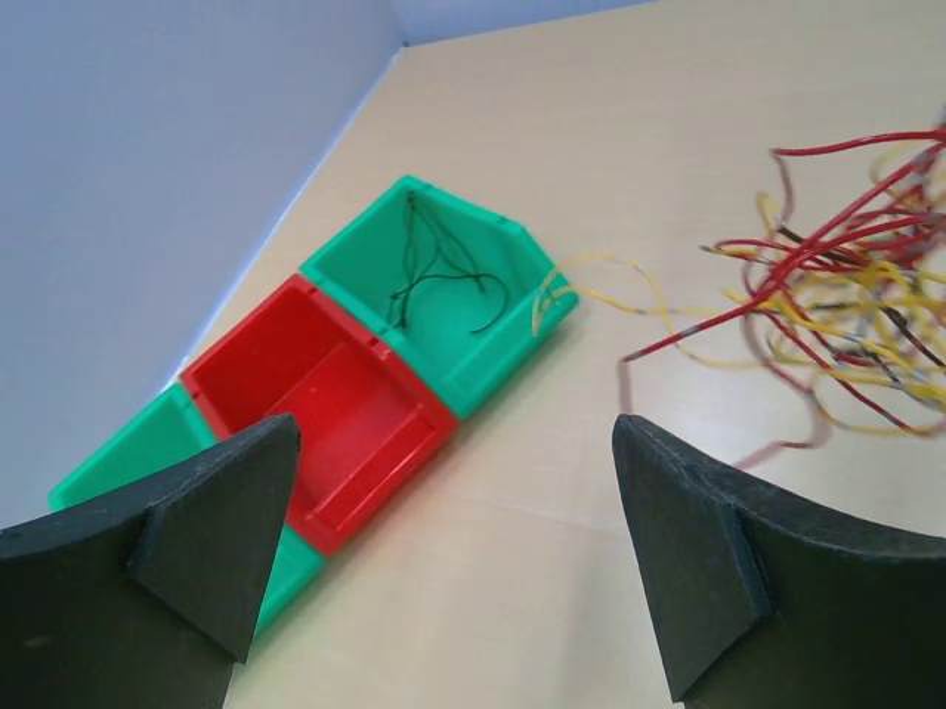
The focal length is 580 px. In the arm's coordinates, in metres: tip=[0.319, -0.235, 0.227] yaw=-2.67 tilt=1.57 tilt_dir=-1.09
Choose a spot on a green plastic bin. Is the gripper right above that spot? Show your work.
Green plastic bin: at (416, 250)
Going straight down, the gripper lands at: (620, 627)
Error right in the picture ~ -0.117 m
Error up in the picture ~ 0.301 m
Picture right, in the arm's axes = (cos(yaw), sin(yaw)) = (cos(-2.67), sin(-2.67)) = (-0.891, -0.454)
Picture up, in the arm's axes = (-sin(yaw), cos(yaw)) = (0.454, -0.891)
Move = error right * picture right + error up * picture up = -0.117 * (-0.891, -0.454) + 0.301 * (0.454, -0.891) = (0.241, -0.215) m
Target = tip + move = (0.319, -0.235) + (0.241, -0.215) = (0.560, -0.450) m
Length of the move = sqrt(0.241**2 + (-0.215)**2) = 0.323 m
Lined up (within 0.02 m)? 0.323 >= 0.02, so no
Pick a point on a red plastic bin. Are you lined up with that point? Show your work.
Red plastic bin: at (300, 358)
Going straight down, the gripper lands at: (620, 627)
Error right in the picture ~ -0.224 m
Error up in the picture ~ 0.223 m
Picture right, in the arm's axes = (cos(yaw), sin(yaw)) = (cos(-2.67), sin(-2.67)) = (-0.891, -0.454)
Picture up, in the arm's axes = (-sin(yaw), cos(yaw)) = (0.454, -0.891)
Move = error right * picture right + error up * picture up = -0.224 * (-0.891, -0.454) + 0.223 * (0.454, -0.891) = (0.301, -0.097) m
Target = tip + move = (0.319, -0.235) + (0.301, -0.097) = (0.620, -0.332) m
Length of the move = sqrt(0.301**2 + (-0.097)**2) = 0.316 m
Lined up (within 0.02 m)? 0.316 >= 0.02, so no
